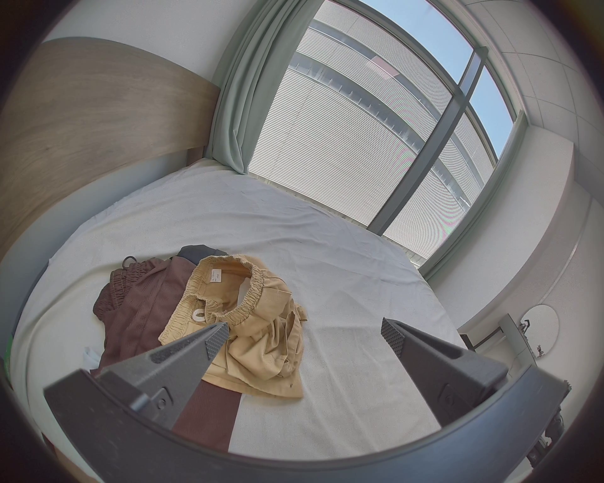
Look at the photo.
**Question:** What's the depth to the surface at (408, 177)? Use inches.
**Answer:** Depth: 50.2 inches.

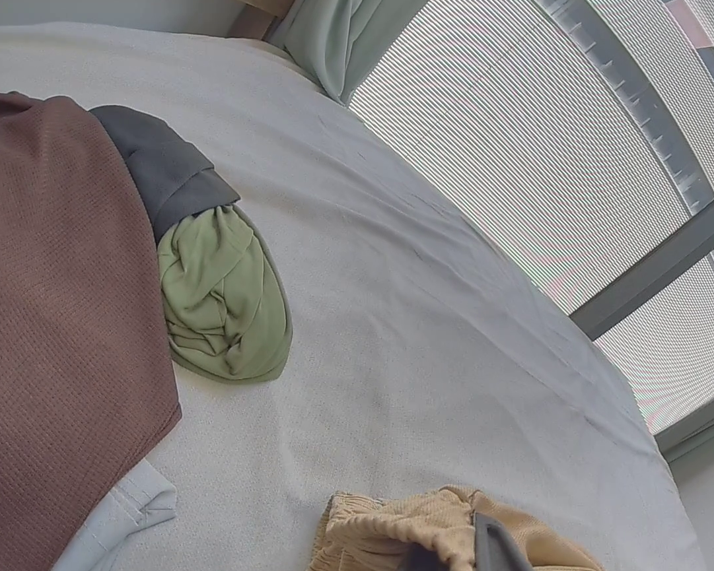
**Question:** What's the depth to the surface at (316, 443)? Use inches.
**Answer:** Depth: 9.1 inches.

